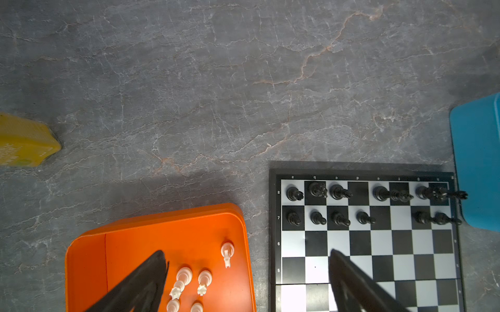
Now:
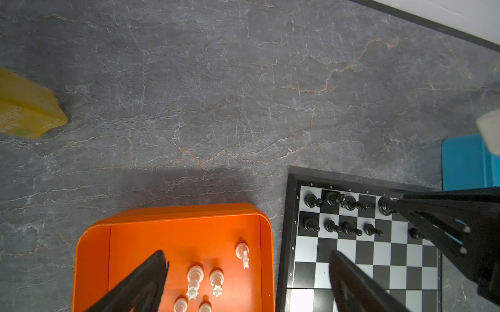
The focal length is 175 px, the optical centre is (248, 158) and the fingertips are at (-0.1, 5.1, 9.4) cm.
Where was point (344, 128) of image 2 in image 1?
[327, 113]
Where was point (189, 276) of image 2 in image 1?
[177, 278]
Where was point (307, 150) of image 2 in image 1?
[288, 142]
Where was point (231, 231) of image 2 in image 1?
[216, 231]
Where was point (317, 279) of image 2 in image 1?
[307, 274]
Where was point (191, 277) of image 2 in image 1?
[179, 278]
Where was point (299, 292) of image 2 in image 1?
[290, 288]
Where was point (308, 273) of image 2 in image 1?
[297, 268]
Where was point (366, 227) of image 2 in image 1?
[359, 216]
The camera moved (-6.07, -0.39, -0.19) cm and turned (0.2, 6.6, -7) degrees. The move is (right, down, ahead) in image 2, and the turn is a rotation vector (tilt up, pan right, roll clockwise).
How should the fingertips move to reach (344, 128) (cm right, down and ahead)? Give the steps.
Match in image 1: (327, 113)
Lens distortion: small
Corrected for the turn = (327, 113) rotated by (-0.2, -6.6, 7) degrees = (308, 124)
Disparity in x = 308 - 344 = -36 px
Pixels from centre = 308 - 248 = 60 px
Depth = (focal length · move right - pixels from centre · move ahead) / disparity = (175 · (-6.07) - 60 · (-0.19)) / (-36) = (-1062.25 - (-11.4)) / (-36) = -1050.85 / (-36) = 29.2 cm
Right of the camera ≈ 16.1 cm
Down from the camera ≈ -4.8 cm
From the fingertips = (right, down, depth) - fingertips = (16.1, -4.8, 29.2) - (-0.1, 5.1, 9.4) = (16.2, -9.9, 19.8) cm
Between the fingers? no
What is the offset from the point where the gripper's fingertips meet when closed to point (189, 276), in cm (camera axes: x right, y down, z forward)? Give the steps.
Match in image 1: (177, 278)
Lens distortion: small
Corrected for the turn = (177, 278) rotated by (-0.2, -6.6, 7) degrees = (137, 275)
Disparity in x = 137 - 189 = -52 px
Pixels from centre = 137 - 248 = -111 px
Depth = (focal length · move right - pixels from centre · move ahead) / disparity = (175 · (-6.07) - (-111) · (-0.19)) / (-52) = (-1062.25 - 21.09) / (-52) = -1083.34 / (-52) = 20.8 cm
Right of the camera ≈ -7.0 cm
Down from the camera ≈ 13.1 cm
From the fingertips = (right, down, depth) - fingertips = (-7.0, 13.1, 20.8) - (-0.1, 5.1, 9.4) = (-6.9, 8.0, 11.4) cm
Between the fingers? no
